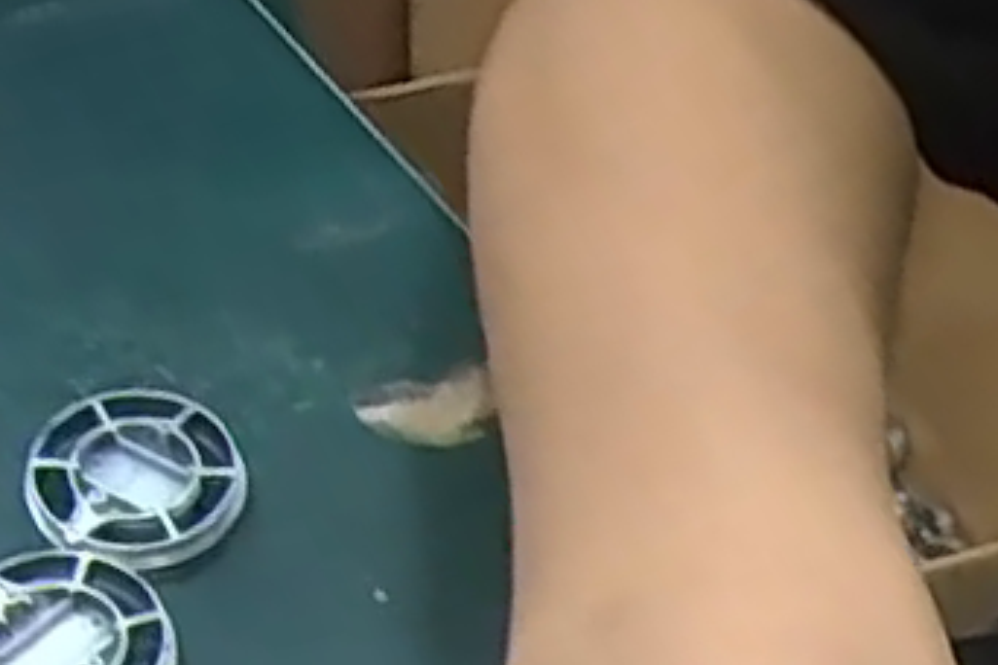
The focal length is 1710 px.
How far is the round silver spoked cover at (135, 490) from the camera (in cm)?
31.2
